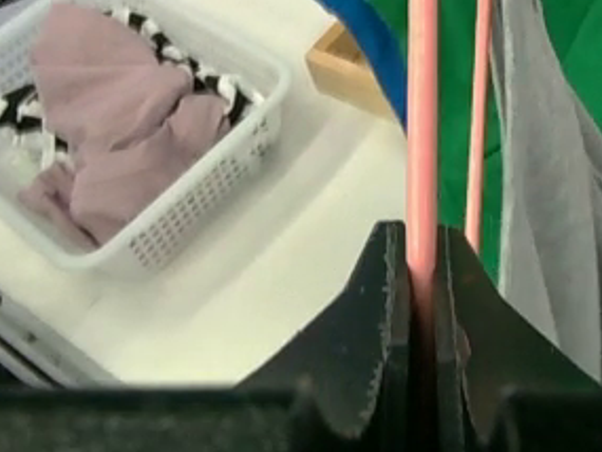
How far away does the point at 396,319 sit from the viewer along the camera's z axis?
0.098m

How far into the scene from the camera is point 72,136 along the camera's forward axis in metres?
0.829

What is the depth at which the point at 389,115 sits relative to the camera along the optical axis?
822mm

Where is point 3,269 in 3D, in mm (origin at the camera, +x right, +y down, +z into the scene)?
(-286, 39, 868)

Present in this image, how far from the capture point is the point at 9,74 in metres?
0.920

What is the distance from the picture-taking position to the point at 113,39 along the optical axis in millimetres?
847

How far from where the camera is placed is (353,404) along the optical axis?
0.073 m

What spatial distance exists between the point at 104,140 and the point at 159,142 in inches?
2.00

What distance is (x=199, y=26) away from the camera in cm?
83.3

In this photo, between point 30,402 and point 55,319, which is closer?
point 30,402

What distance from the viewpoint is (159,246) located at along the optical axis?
0.760 m

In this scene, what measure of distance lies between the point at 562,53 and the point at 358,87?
0.243 m

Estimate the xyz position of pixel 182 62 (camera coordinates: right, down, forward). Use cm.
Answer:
(-12.0, -16.9, 86.3)

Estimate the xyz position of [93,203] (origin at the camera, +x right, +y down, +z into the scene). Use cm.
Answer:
(-18.0, -2.2, 77.0)

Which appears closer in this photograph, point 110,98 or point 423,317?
point 423,317

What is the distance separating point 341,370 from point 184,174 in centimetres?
69.7

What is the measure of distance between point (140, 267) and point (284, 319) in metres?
0.133

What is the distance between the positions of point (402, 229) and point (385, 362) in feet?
0.166

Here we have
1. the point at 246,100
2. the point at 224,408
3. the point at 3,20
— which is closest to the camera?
the point at 224,408

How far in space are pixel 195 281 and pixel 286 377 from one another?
0.713m

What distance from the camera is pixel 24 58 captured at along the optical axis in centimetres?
92.5

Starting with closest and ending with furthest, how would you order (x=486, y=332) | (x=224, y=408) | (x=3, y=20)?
(x=224, y=408)
(x=486, y=332)
(x=3, y=20)

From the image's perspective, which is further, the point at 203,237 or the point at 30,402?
the point at 203,237
